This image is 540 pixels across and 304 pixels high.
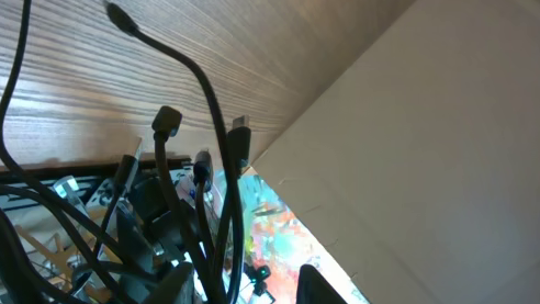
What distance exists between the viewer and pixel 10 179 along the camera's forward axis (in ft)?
1.260

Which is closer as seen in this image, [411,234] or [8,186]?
[8,186]

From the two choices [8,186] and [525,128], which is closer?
[8,186]

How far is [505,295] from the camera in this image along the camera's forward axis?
862mm

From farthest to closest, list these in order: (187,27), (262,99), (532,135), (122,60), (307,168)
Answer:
(307,168), (532,135), (262,99), (187,27), (122,60)

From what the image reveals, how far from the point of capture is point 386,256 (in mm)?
960

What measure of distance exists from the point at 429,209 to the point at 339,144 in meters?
0.280

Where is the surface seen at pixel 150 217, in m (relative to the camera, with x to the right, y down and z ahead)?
(-0.186, 0.103, 0.544)

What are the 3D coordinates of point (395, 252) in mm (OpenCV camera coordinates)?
(330, 267, 952)

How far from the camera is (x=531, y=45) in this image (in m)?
0.836

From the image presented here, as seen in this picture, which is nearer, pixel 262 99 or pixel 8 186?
pixel 8 186

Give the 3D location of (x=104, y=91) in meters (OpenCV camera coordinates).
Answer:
(-0.187, -0.068, 0.393)

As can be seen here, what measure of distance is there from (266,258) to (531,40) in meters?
2.183

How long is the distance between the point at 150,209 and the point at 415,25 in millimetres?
783

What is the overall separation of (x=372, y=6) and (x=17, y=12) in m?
0.664

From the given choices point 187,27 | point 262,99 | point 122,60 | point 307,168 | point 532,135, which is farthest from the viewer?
point 307,168

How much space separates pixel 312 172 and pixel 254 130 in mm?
262

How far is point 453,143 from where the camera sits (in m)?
0.896

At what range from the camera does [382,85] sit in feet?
3.122

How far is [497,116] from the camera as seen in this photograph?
2.826ft

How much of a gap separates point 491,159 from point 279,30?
63.3cm

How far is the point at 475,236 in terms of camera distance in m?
0.882

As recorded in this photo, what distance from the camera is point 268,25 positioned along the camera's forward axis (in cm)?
52.7
